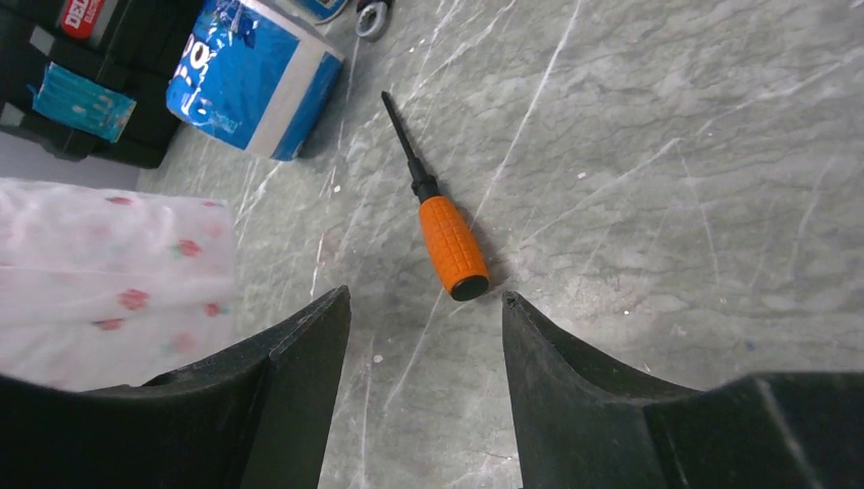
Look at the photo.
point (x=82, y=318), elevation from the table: 16 cm
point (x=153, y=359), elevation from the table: 14 cm
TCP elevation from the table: 10 cm
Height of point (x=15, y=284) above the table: 18 cm
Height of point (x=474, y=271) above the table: 2 cm
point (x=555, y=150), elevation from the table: 0 cm
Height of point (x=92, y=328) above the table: 16 cm
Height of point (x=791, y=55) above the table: 0 cm
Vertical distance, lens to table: 21 cm
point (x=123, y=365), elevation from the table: 15 cm
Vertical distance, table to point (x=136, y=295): 15 cm
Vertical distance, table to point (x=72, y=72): 13 cm
